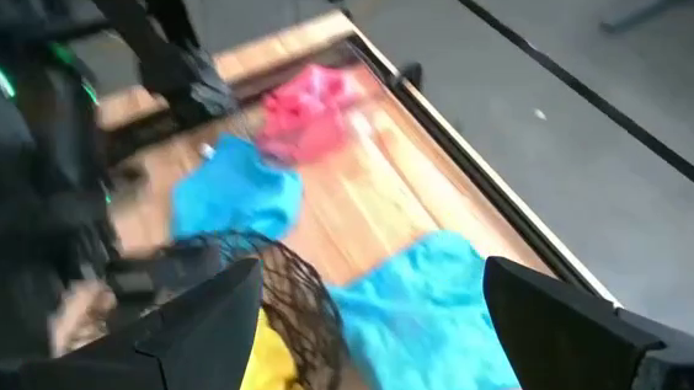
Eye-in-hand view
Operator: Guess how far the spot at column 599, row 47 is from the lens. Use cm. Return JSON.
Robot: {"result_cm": 222.5}
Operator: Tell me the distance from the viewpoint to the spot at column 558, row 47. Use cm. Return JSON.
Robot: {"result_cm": 225.1}
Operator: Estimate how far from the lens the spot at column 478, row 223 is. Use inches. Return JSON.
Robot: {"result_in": 24.4}
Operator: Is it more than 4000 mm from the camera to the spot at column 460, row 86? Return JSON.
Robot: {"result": false}
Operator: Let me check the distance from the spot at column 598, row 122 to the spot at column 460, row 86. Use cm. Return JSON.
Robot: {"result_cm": 66.6}
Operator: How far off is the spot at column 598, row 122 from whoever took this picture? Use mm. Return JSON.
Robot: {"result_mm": 1903}
